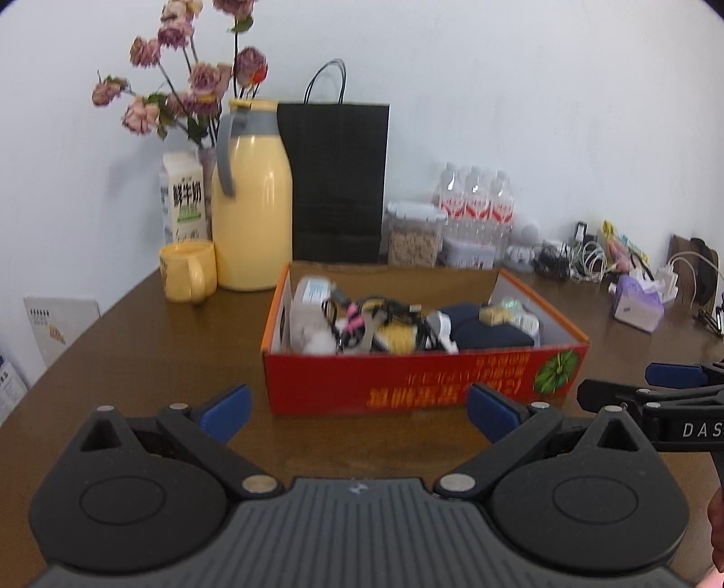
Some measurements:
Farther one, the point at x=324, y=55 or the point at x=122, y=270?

point at x=122, y=270

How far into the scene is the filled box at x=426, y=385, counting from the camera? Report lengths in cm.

28.8

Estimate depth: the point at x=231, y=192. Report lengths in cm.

46.0

